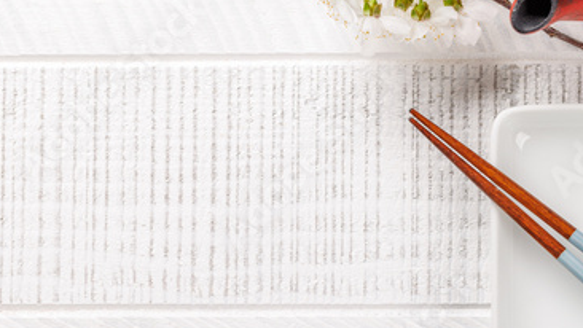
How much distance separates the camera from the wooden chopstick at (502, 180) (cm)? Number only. 46.4
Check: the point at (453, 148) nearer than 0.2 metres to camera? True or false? False.
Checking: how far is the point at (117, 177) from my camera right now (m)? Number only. 0.509
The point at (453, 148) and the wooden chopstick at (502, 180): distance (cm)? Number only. 3.1
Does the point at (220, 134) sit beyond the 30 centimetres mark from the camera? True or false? True.
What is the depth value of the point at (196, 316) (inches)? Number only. 20.0
